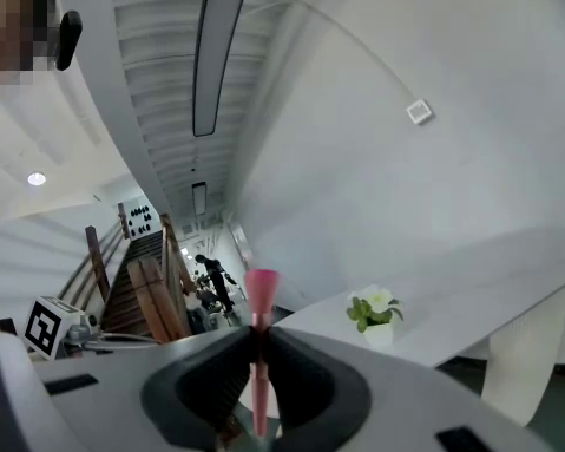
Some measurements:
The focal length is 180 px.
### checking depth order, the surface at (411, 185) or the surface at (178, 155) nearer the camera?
surface at (411, 185)

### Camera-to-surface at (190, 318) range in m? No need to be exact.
1.9

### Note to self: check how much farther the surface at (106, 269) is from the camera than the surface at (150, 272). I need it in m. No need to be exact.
1.4

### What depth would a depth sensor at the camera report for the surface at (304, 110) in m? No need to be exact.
1.2

